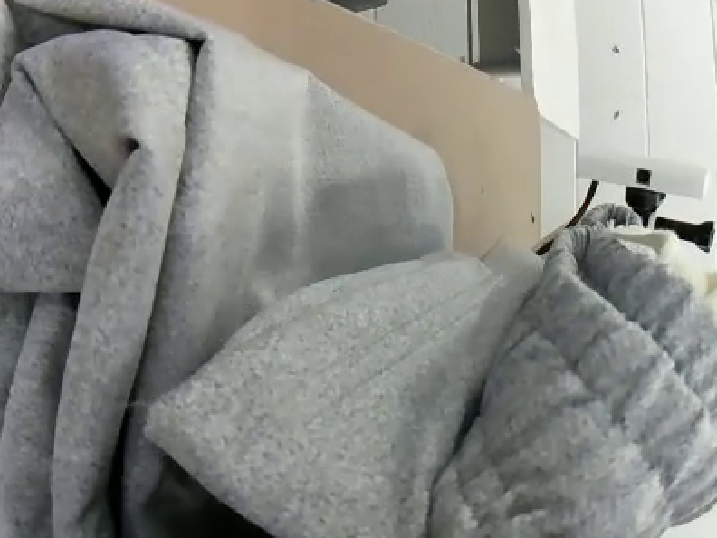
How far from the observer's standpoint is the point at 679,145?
1.54 meters

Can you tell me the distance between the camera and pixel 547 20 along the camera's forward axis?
2.834 ft

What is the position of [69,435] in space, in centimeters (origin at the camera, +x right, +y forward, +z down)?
(-5.6, 11.6, 3.2)

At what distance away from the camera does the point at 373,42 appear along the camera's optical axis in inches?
11.55

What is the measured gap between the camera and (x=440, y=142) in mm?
388

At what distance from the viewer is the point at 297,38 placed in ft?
0.76

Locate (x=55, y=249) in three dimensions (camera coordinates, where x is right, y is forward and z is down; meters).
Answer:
(-0.065, 0.130, -0.004)

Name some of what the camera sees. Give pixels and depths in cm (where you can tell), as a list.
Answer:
- ribbed waistband [609, 395]
- grey cloth [86, 341]: 11.5 cm

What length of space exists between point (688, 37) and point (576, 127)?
631 mm

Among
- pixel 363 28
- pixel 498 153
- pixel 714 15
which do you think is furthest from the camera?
pixel 714 15

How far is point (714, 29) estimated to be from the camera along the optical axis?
143.8 cm

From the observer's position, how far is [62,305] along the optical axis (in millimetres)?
134

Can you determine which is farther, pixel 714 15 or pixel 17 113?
pixel 714 15

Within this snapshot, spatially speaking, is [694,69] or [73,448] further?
[694,69]

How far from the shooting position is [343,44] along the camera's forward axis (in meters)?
0.26

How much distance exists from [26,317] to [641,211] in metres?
0.34

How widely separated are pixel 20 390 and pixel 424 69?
288 millimetres
